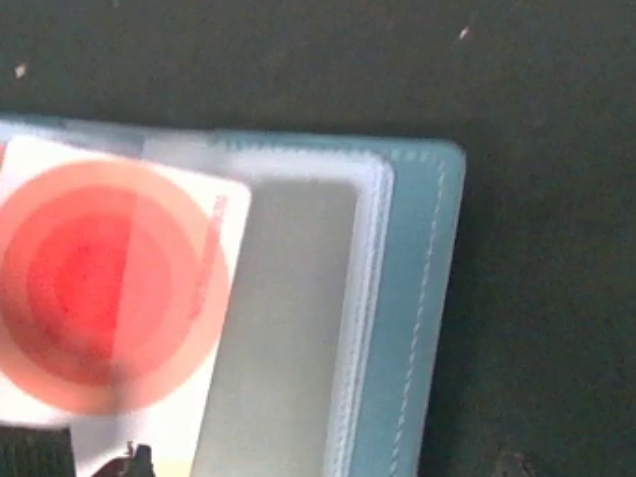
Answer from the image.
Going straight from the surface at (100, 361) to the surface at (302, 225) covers fifty-two millimetres.
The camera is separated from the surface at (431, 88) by one hundred sixty-two millimetres.
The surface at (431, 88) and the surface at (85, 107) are eighty-eight millimetres apart.
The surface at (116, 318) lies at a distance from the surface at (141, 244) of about seventeen millimetres.
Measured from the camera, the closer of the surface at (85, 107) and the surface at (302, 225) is the surface at (302, 225).
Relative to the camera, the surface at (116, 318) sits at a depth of one hundred fifty-six millimetres.
